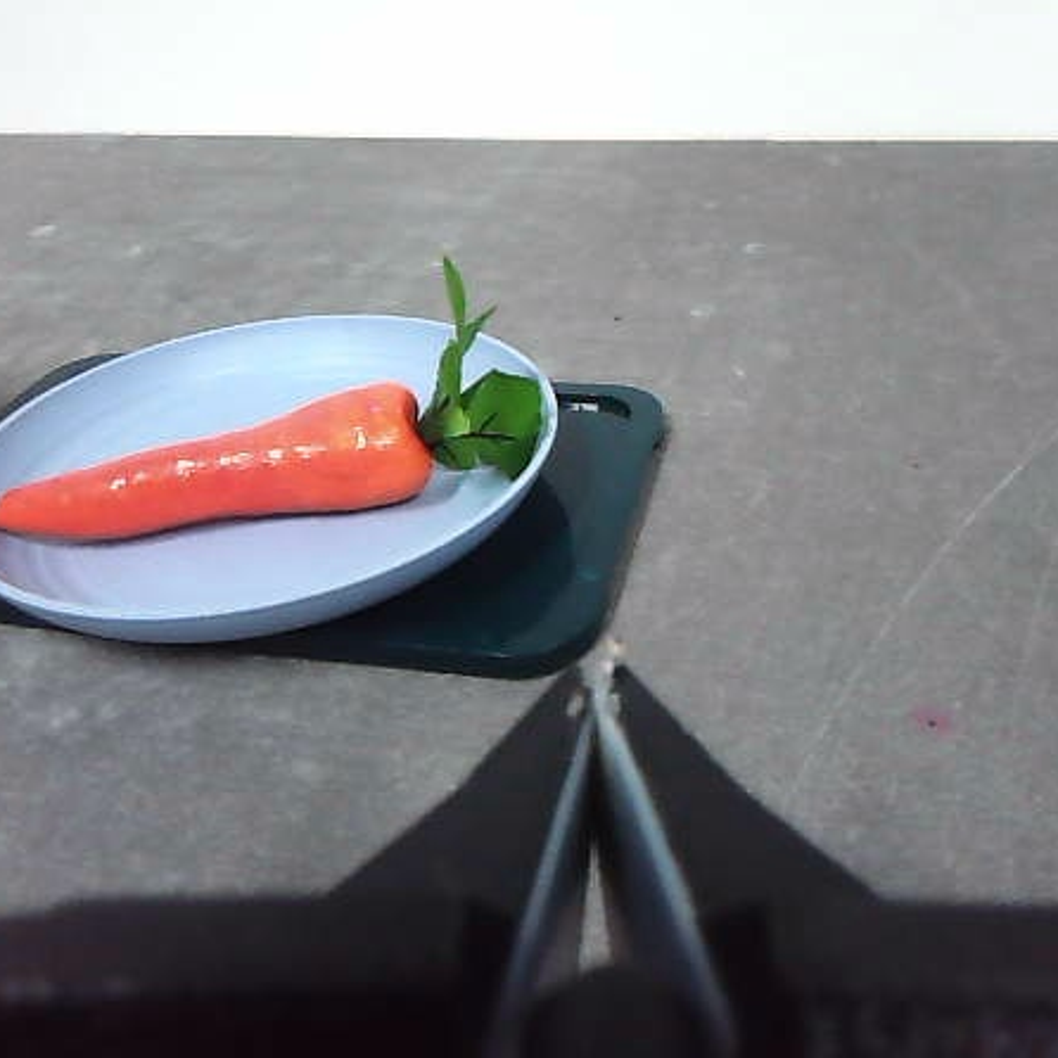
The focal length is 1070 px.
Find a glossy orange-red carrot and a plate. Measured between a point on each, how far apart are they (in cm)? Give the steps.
Glossy orange-red carrot: pixel (347, 451), depth ~ 34.6 cm
Plate: pixel (221, 582), depth ~ 33.7 cm
Difference across the image ~ 5.6 cm
Depth difference = 34.6 - 33.7 = 0.9 cm
Total distance = sqrt(difference across the image**2 + depth difference**2) = sqrt(5.6**2 + 0.9**2) = 5.7 cm
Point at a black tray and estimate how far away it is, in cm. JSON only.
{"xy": [515, 608], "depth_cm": 32.1}
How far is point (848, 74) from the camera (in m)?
0.691
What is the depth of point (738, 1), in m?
0.680
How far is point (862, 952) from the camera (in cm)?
5.4
